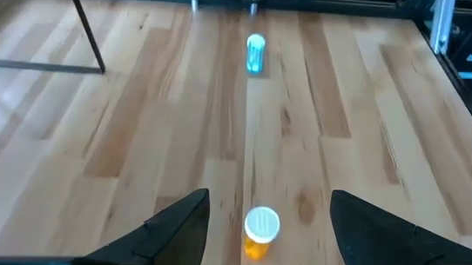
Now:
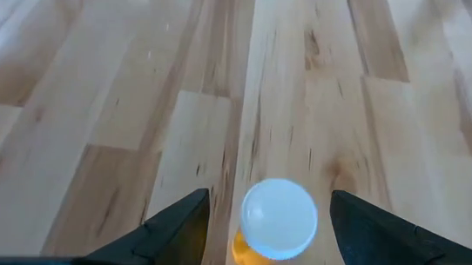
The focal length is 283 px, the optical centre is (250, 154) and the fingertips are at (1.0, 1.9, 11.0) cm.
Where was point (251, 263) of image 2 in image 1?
[254, 255]
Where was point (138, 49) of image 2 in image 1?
[177, 132]
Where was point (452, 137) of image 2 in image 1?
[377, 173]
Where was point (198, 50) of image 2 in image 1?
[214, 129]
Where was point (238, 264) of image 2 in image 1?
[248, 256]
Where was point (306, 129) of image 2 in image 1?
[283, 175]
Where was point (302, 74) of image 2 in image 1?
[280, 139]
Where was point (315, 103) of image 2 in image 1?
[289, 159]
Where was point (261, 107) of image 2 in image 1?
[255, 164]
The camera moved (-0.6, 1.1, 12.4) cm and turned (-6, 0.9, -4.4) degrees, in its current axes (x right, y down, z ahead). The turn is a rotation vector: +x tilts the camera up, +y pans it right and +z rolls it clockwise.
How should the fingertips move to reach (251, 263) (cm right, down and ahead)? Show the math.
Match in image 1: (254, 255)
Lens distortion: small
Corrected for the turn = (254, 255) rotated by (6, -0.9, 4.4) degrees = (243, 223)
Disparity in y = 223 - 263 = -40 px
Pixels from centre = 223 - 154 = 69 px
Depth = (focal length * move down - pixels from centre * move ahead) / disparity = (283 * 1.1 - 69 * 12.4) / (-40) = (311.3 - 855.6) / (-40) = -544.3 / (-40) = 13.6 cm
Right of the camera = (x - centre x) * depth / focal length = (251 - 250) * 13.6 / 283 = 0.0 cm
Down from the camera = (y - centre y) * depth / focal length = (263 - 154) * 13.6 / 283 = 5.2 cm
Offset = (right, down, depth) - fingertips = (0.0, 5.2, 13.6) - (1.0, 1.9, 11.0) = (-1.0, 3.3, 2.6) cm
Between the fingers? no
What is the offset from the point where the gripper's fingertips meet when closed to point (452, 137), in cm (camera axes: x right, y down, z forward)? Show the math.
Match in image 1: (377, 173)
Lens distortion: small
Corrected for the turn = (377, 173) rotated by (6, -0.9, 4.4) degrees = (371, 153)
Disparity in x = 371 - 452 = -81 px
Pixels from centre = 371 - 250 = 121 px
Depth = (focal length * move right - pixels from centre * move ahead) / disparity = (283 * (-0.6) - 121 * 12.4) / (-81) = (-169.8 - 1500.4) / (-81) = -1670.2 / (-81) = 20.6 cm
Right of the camera: about 14.9 cm
Down from the camera: about -1.2 cm
Offset = (right, down, depth) - fingertips = (14.9, -1.2, 20.6) - (1.0, 1.9, 11.0) = (13.9, -3.1, 9.6) cm
Between the fingers? no
